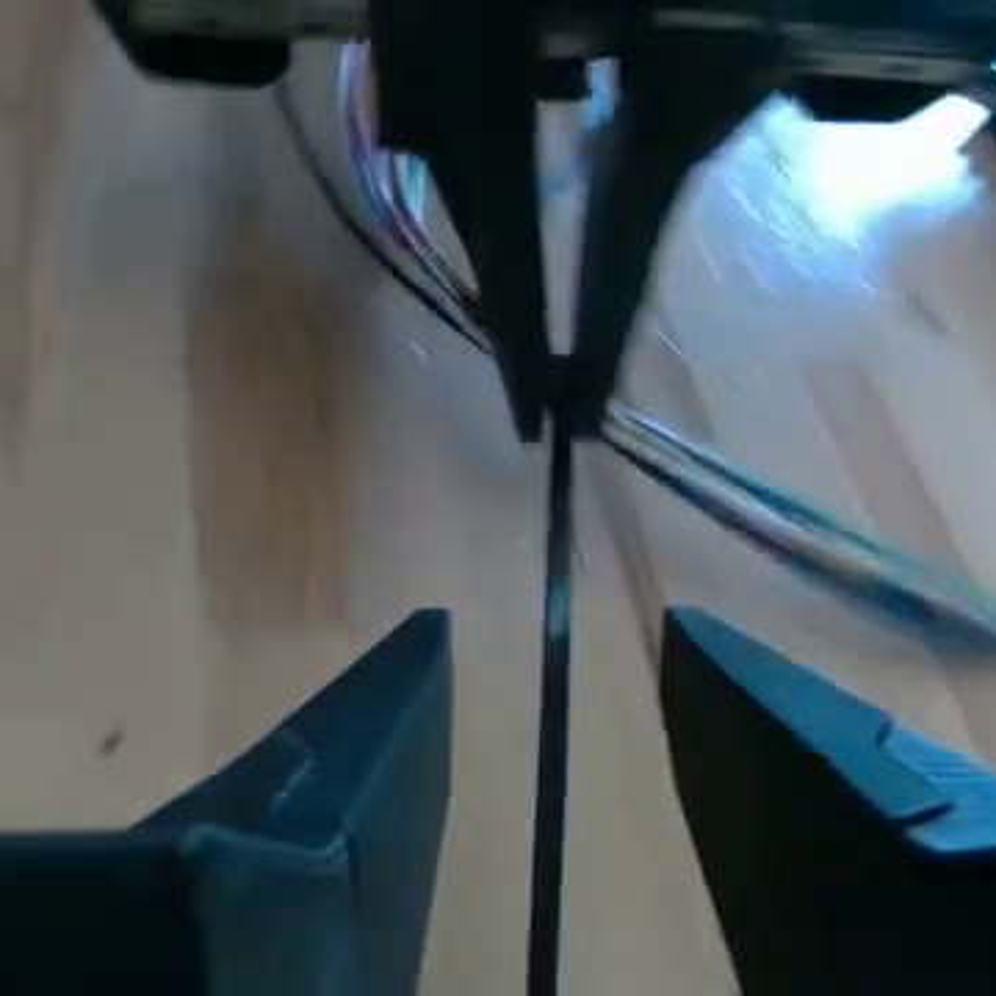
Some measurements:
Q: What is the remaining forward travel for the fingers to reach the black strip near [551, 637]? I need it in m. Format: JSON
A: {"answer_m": 0.066}
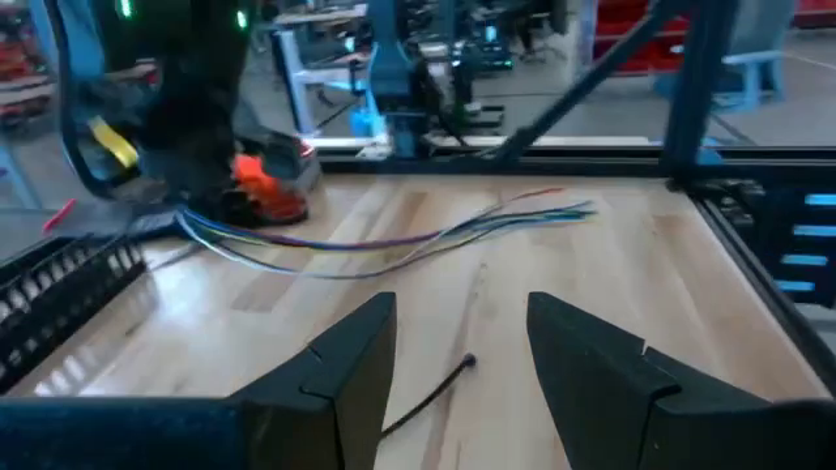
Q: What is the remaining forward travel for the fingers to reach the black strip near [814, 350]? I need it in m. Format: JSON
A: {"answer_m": 0.152}
